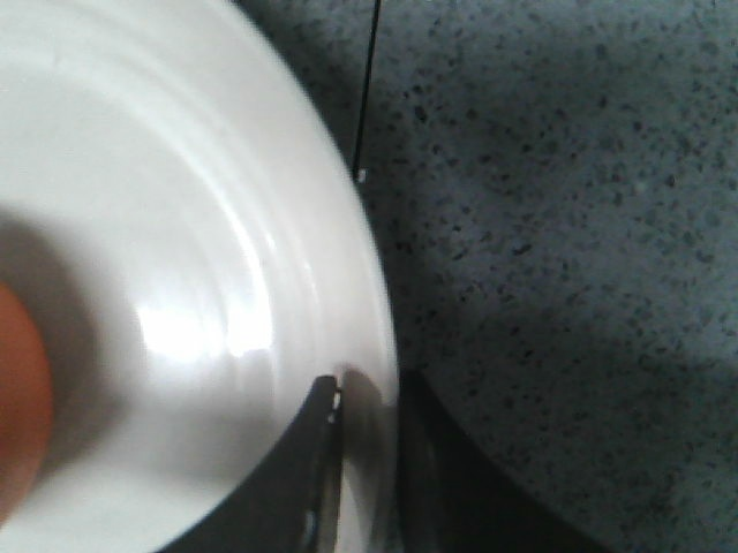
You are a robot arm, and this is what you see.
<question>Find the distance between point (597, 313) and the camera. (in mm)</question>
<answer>138 millimetres</answer>
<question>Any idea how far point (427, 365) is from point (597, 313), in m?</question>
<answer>0.043 metres</answer>
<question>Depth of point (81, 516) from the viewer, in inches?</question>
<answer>5.1 inches</answer>
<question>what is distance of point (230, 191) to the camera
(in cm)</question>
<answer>12.5 centimetres</answer>
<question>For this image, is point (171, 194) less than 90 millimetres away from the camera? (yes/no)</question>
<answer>no</answer>
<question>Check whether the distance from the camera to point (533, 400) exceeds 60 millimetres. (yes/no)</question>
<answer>yes</answer>
